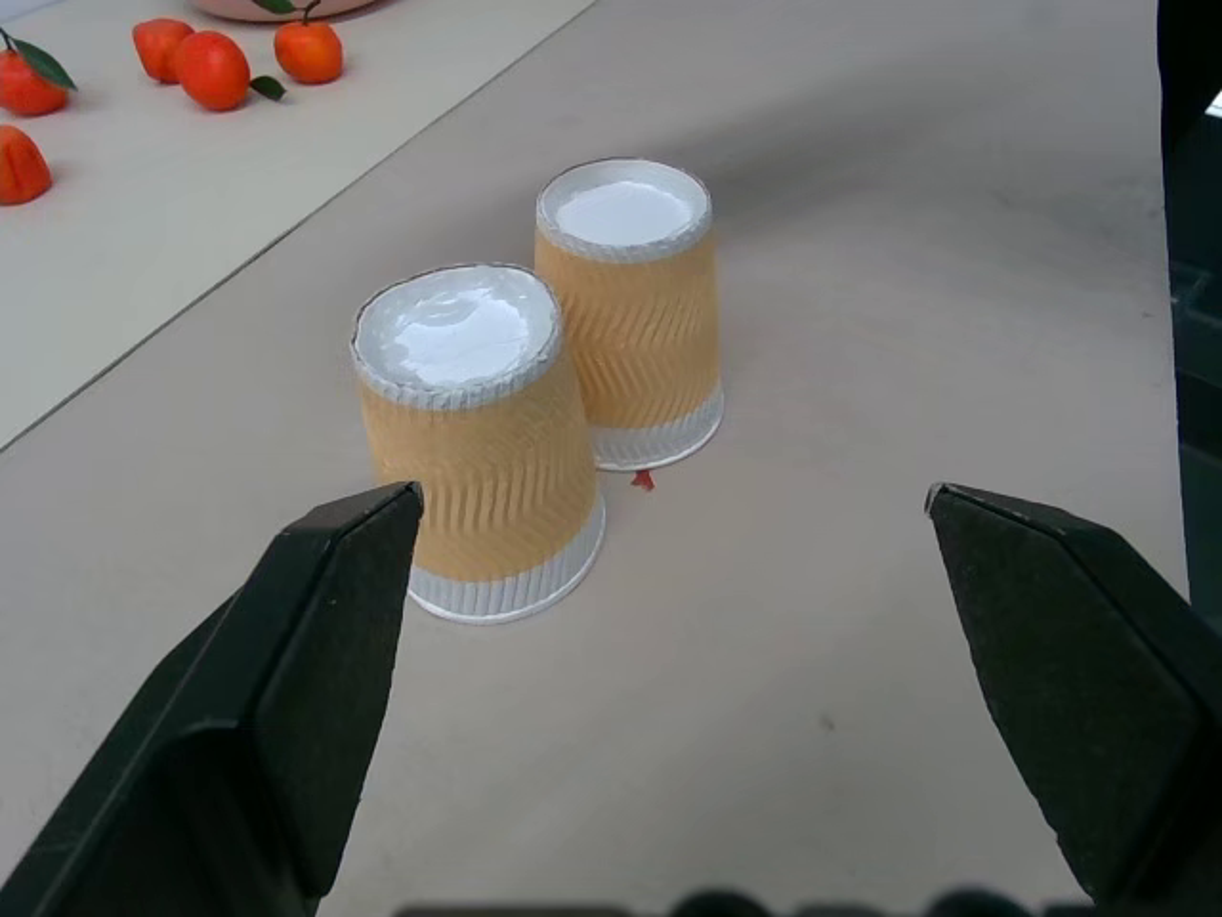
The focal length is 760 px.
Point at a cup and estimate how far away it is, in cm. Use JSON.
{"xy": [464, 367], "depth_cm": 19.0}
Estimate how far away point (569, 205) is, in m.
0.236
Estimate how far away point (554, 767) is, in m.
0.203
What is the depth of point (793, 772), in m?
0.200
